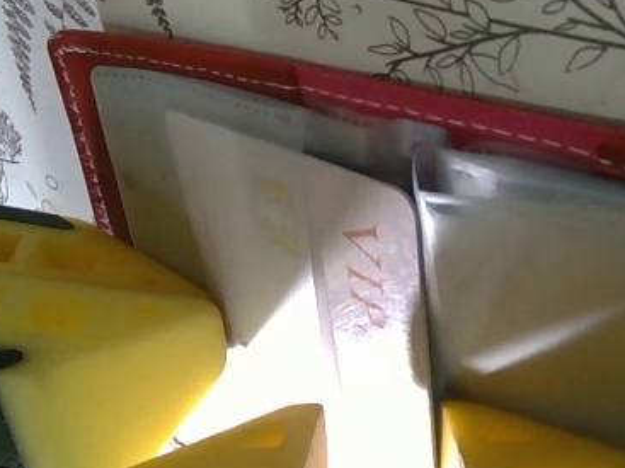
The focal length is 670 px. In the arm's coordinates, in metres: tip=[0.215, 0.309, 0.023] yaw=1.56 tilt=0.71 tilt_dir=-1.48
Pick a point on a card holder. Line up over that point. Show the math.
Card holder: pixel (540, 121)
Spot straight below the gripper: (404, 412)
Offset right in the picture ≈ 0.013 m
Offset up in the picture ≈ 0.047 m
Picture right, in the arm's axes = (cos(yaw), sin(yaw)) = (cos(1.56), sin(1.56)) = (0.011, 1.000)
Picture up, in the arm's axes = (-sin(yaw), cos(yaw)) = (-1.000, 0.011)
Move = offset right × picture right + offset up × picture up = 0.013 × (0.011, 1.000) + 0.047 × (-1.000, 0.011) = (-0.047, 0.014) m
Goal = tip + move = (0.215, 0.309) + (-0.047, 0.014) = (0.168, 0.323) m
Length of the move = √((-0.047)² + 0.014²) = 0.049 m
Lined up already (within 0.02 m)? 0.049 ≥ 0.02, so no
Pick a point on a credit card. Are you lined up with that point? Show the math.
Credit card: pixel (361, 266)
Spot straight below the gripper: (404, 412)
Offset right in the picture ≈ -0.007 m
Offset up in the picture ≈ 0.022 m
Picture right, in the arm's axes = (cos(yaw), sin(yaw)) = (cos(1.56), sin(1.56)) = (0.011, 1.000)
Picture up, in the arm's axes = (-sin(yaw), cos(yaw)) = (-1.000, 0.011)
Move = offset right × picture right + offset up × picture up = -0.007 × (0.011, 1.000) + 0.022 × (-1.000, 0.011) = (-0.022, -0.007) m
Goal = tip + move = (0.215, 0.309) + (-0.022, -0.007) = (0.193, 0.302) m
Length of the move = √((-0.022)² + (-0.007)²) = 0.023 m
Lined up (within 0.02 m)? 0.023 ≥ 0.02, so no
